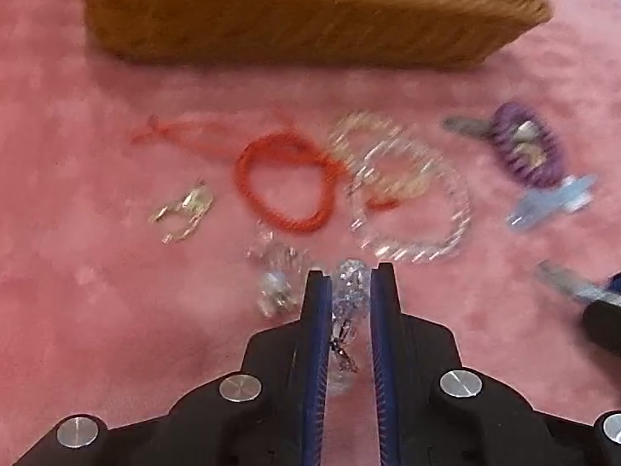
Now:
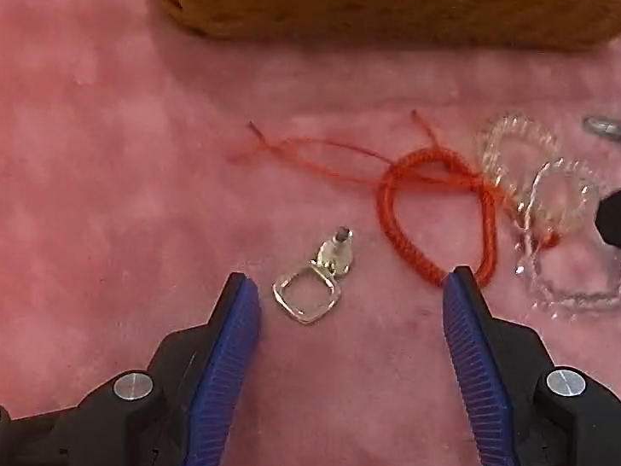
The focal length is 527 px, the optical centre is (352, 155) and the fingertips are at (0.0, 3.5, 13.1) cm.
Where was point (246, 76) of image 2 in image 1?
[154, 85]
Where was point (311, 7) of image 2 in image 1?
[204, 34]
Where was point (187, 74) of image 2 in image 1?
[109, 84]
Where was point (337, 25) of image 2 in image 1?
[227, 48]
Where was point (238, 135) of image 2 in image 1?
[140, 124]
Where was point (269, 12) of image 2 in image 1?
[170, 38]
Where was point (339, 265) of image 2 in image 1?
[200, 207]
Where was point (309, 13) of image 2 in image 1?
[202, 39]
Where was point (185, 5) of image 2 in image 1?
[109, 35]
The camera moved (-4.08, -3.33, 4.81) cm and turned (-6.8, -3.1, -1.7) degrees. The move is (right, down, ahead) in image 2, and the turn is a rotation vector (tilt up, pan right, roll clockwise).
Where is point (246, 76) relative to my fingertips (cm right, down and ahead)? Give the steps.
Match in image 1: (154, 85)
Lens distortion: too large to triangulate
Estimated depth ~ 17.6 cm
Right of the camera = (x - centre x) * depth / focal length = (246 - 352) * 17.6 / 527 = -3.5 cm
Down from the camera = (y - centre y) * depth / focal length = (76 - 155) * 17.6 / 527 = -2.6 cm
Offset = (right, down, depth) - fingertips = (-3.5, -2.6, 17.6) - (0.0, 3.5, 13.1) = (-3.5, -6.1, 4.5) cm
Is that point where the fingertips would close? no
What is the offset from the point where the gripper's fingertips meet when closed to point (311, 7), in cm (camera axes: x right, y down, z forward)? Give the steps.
Match in image 1: (204, 34)
Lens distortion: too large to triangulate
Estimated depth ~ 17.7 cm
Right of the camera = (x - centre x) * depth / focal length = (311 - 352) * 17.7 / 527 = -1.4 cm
Down from the camera = (y - centre y) * depth / focal length = (7 - 155) * 17.7 / 527 = -5.0 cm
Offset = (right, down, depth) - fingertips = (-1.4, -5.0, 17.7) - (0.0, 3.5, 13.1) = (-1.4, -8.5, 4.6) cm
Is that point where the fingertips would close? no
